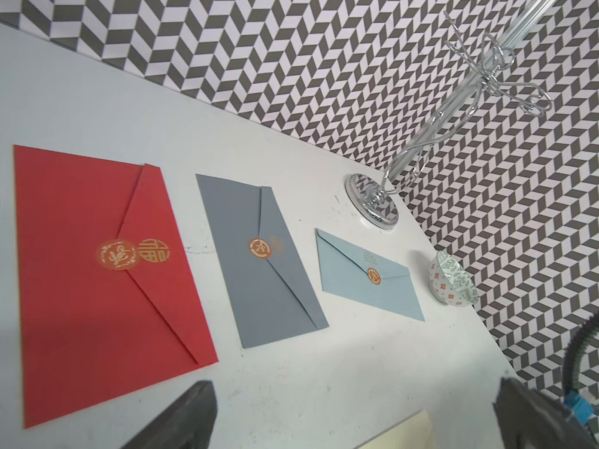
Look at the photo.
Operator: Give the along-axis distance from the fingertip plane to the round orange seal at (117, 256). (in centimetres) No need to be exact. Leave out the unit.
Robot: 15
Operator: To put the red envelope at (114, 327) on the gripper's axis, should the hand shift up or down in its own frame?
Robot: down
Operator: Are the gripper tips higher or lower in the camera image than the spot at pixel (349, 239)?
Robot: lower
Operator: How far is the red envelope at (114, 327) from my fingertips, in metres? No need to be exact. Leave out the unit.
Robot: 0.22
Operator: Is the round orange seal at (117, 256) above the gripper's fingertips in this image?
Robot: yes
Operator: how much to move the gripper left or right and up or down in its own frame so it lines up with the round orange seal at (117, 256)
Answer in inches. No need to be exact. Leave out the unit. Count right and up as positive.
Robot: [-8, -2]
